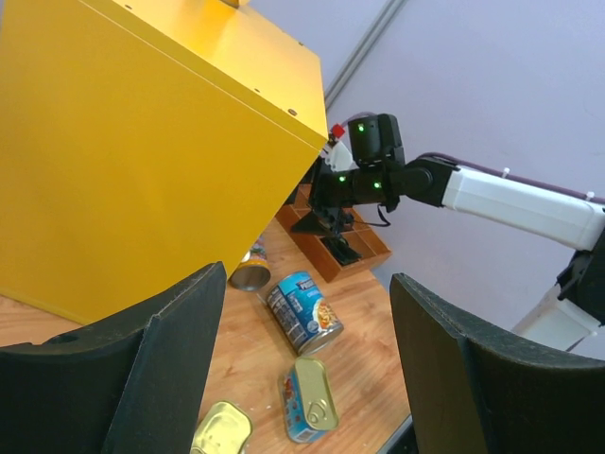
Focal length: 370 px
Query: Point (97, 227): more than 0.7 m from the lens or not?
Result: No.
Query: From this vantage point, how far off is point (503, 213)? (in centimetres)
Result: 46.6
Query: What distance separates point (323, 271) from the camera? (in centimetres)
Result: 79.0
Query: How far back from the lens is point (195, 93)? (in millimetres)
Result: 278
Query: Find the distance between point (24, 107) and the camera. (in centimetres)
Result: 28.3
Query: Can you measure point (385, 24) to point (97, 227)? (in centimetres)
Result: 87.8
